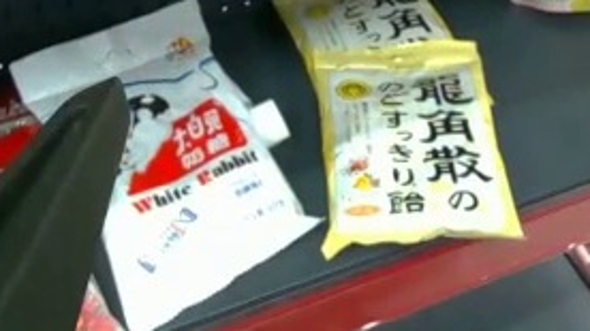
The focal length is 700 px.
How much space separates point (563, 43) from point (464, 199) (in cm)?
21.8

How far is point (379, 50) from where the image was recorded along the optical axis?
565 millimetres

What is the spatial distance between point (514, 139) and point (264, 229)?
204 mm

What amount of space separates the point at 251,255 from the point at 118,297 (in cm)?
8.4

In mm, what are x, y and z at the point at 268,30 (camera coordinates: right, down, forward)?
(-23, -117, 609)

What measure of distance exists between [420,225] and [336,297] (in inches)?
2.80

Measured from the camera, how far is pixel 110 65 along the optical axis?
0.516 m

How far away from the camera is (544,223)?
19.09 inches

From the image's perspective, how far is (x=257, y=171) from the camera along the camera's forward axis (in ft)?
1.555

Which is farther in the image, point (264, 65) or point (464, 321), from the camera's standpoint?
point (464, 321)

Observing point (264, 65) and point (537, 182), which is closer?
point (537, 182)

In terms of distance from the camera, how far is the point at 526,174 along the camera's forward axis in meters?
0.496

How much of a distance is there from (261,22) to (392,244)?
25.5 cm

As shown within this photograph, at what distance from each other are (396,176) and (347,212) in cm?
4.4

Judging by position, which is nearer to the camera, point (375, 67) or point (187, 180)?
point (187, 180)

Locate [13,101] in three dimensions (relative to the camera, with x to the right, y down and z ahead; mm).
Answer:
(-218, -50, 560)

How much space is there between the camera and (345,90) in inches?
20.96

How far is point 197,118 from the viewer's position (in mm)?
487

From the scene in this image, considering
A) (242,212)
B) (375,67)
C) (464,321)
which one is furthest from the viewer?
(464,321)

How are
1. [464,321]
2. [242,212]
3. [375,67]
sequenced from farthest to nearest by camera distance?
[464,321] → [375,67] → [242,212]

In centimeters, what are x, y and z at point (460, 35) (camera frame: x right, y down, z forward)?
(14.5, -11.3, 59.9)

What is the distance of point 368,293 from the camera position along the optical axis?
0.459 m

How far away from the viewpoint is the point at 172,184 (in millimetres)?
464
